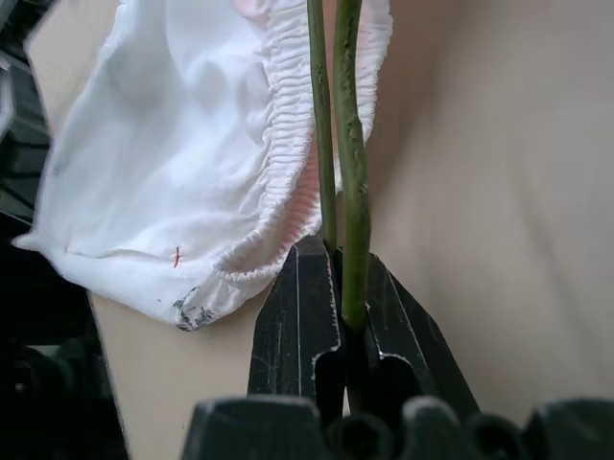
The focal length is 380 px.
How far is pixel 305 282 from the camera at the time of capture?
0.225 ft

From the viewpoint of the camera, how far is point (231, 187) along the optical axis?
0.16 m

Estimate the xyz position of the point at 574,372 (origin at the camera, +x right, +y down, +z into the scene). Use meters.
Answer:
(0.070, 0.038, 0.097)

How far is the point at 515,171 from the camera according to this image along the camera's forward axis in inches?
4.65

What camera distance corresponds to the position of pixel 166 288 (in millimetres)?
173

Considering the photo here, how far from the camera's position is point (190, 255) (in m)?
0.17

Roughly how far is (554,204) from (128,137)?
251 millimetres

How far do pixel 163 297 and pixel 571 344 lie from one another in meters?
0.15

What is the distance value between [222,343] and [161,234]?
7.0cm

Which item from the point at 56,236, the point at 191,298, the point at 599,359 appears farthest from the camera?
the point at 56,236

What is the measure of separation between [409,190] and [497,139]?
1.27 inches

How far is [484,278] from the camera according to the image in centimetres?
11.5

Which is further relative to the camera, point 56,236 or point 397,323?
point 56,236

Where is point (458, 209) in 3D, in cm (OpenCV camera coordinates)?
(5.1, -0.6, 12.5)

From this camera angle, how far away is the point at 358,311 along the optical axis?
6.3cm

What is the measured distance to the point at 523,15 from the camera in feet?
0.42

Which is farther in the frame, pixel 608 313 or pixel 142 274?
pixel 142 274

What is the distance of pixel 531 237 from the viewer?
0.11 meters

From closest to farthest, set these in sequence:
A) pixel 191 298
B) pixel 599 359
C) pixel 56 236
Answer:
pixel 599 359 < pixel 191 298 < pixel 56 236

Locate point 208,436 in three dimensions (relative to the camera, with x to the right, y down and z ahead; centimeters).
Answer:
(-1.1, 2.5, 4.5)

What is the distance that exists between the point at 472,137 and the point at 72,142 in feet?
0.99

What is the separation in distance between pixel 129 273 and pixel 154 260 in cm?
2.2
